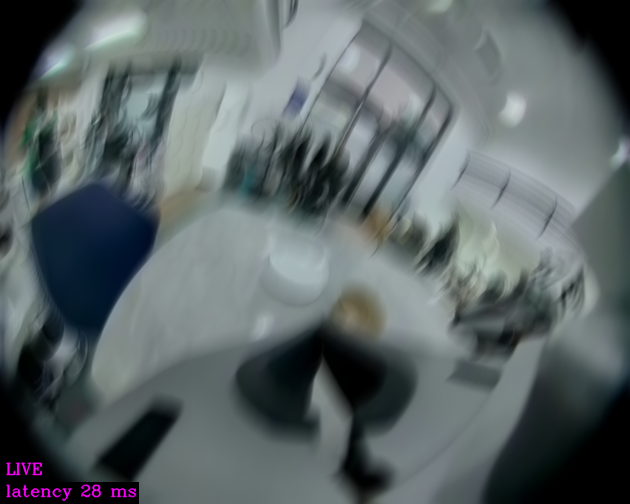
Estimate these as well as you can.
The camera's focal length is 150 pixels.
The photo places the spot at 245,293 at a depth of 0.260 meters.
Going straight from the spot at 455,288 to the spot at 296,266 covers 4.916 meters.
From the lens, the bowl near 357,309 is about 0.331 meters away.
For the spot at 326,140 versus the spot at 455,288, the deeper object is the spot at 455,288.
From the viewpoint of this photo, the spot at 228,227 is 0.379 meters away.
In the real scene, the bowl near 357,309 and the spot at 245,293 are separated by 0.248 meters, point to point.
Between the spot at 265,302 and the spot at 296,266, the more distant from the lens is the spot at 296,266.
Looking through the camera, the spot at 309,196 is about 2.301 meters away.
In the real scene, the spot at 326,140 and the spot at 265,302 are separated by 3.347 meters, point to point.
